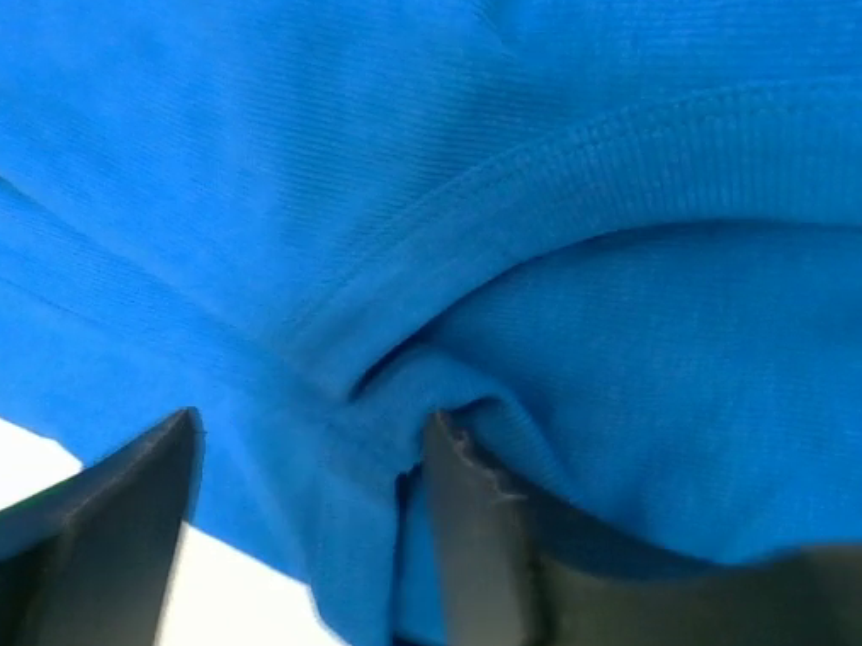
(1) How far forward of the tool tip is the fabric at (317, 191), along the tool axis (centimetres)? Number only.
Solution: 4.8
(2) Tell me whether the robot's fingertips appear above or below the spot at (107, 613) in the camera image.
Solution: Above
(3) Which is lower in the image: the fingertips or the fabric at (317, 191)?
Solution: The fingertips
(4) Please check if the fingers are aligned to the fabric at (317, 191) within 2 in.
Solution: Yes
